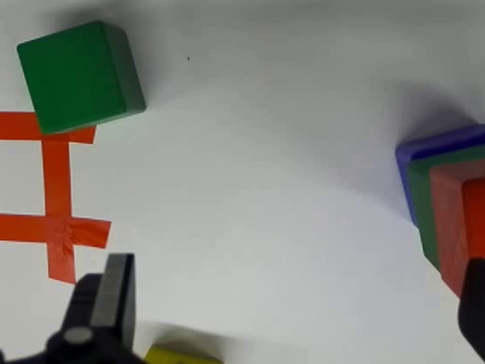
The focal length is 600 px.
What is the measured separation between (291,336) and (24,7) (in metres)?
0.260

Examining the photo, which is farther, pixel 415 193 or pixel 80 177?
pixel 80 177

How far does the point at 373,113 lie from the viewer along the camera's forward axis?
0.354 meters

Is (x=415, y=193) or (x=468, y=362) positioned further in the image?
(x=468, y=362)

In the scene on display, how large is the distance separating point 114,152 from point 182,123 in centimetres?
4.6

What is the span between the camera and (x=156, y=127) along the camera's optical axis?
14.25 inches

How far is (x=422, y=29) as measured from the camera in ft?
1.136

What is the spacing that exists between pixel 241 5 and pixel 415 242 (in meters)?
0.171

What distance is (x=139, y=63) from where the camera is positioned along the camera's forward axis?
0.357 meters

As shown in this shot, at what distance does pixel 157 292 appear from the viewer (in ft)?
1.233

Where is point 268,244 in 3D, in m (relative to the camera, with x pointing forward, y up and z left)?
(0.367, -0.038, -0.015)

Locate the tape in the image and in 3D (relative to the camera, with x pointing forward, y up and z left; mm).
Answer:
(11, 226), at (376, -29, 150)

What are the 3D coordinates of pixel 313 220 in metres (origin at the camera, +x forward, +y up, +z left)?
(0.364, -0.023, -0.041)

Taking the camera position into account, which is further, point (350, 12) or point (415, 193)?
point (350, 12)

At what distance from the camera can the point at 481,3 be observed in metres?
0.343

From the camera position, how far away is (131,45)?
14.01 inches

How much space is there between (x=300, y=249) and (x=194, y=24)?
0.147 m

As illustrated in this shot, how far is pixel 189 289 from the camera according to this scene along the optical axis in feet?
1.228
